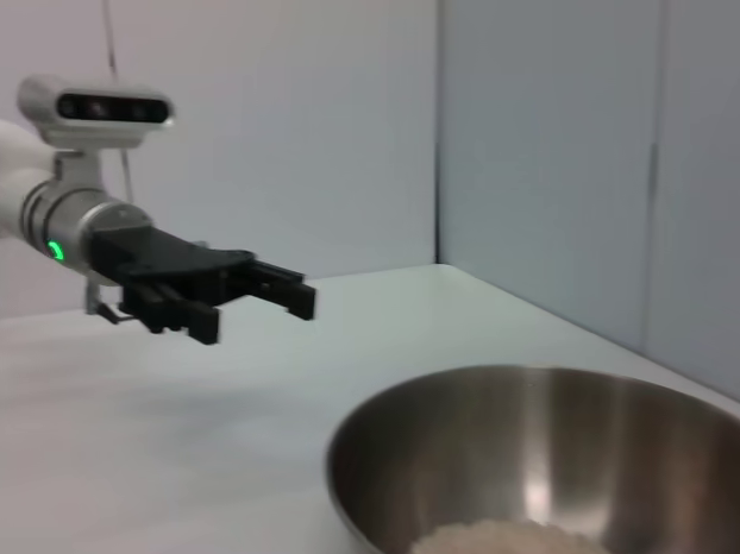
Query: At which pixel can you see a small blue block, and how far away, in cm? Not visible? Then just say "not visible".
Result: not visible
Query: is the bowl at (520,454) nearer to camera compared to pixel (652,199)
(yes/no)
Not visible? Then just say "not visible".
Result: Yes.
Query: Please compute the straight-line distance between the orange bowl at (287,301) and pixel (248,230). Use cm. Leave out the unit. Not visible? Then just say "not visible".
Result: not visible
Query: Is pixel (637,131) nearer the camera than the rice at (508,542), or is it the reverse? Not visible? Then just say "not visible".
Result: rice at (508,542)
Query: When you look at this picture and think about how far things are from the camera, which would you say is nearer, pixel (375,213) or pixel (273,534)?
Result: pixel (273,534)
